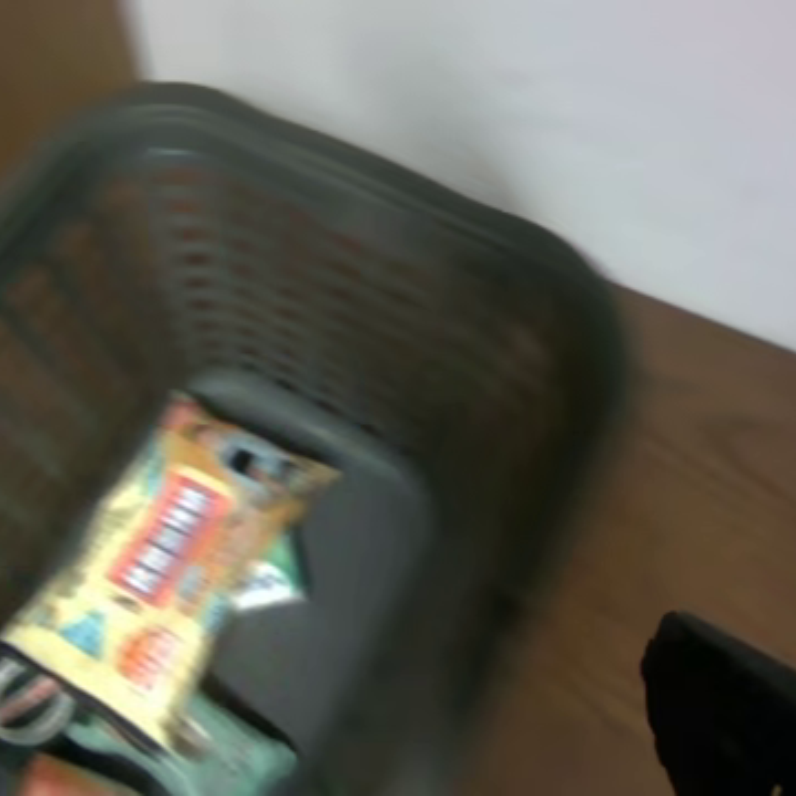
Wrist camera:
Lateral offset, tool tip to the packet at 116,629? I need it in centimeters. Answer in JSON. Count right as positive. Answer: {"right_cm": -11.2}
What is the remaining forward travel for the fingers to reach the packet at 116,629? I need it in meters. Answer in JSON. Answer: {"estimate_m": 0.270}
